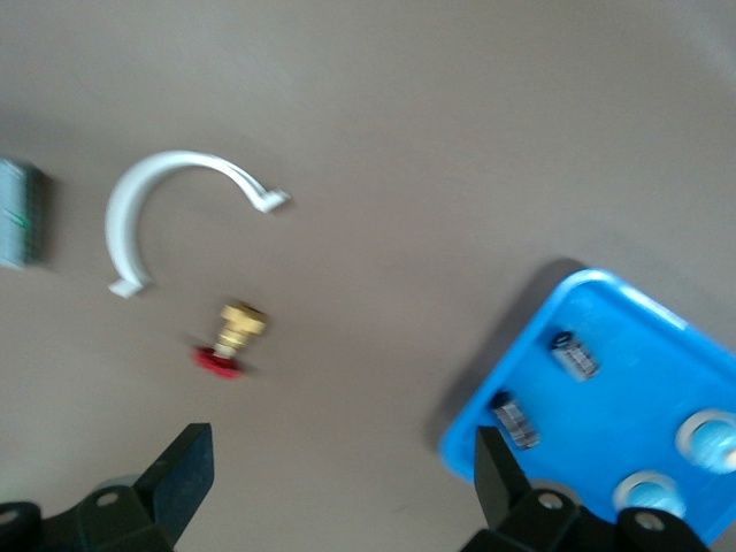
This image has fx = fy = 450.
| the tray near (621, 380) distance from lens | 48.4 centimeters |
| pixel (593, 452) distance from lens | 50.5 centimeters |
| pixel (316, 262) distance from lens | 46.0 centimeters |
